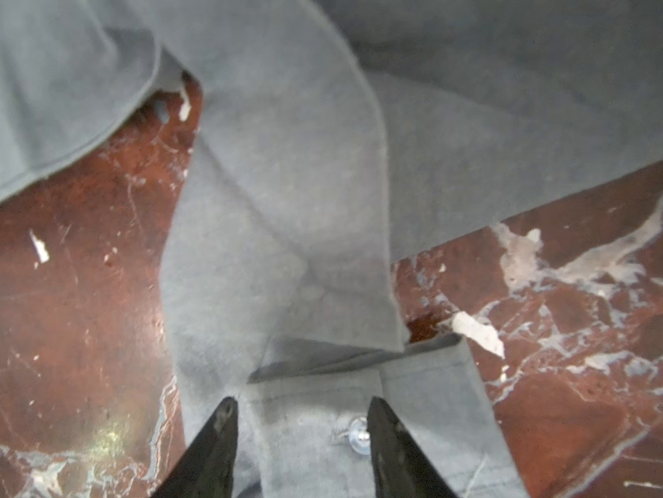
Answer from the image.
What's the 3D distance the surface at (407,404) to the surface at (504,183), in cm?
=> About 8.8 cm.
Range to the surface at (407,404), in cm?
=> About 11.4 cm.
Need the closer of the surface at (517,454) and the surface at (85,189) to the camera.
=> The surface at (85,189).
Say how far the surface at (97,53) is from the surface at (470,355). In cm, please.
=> About 17.2 cm.
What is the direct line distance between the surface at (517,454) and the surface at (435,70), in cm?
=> About 15.8 cm.
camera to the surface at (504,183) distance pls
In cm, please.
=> About 11.4 cm.
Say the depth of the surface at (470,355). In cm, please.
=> About 11.6 cm.
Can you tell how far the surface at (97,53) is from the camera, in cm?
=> About 8.9 cm.
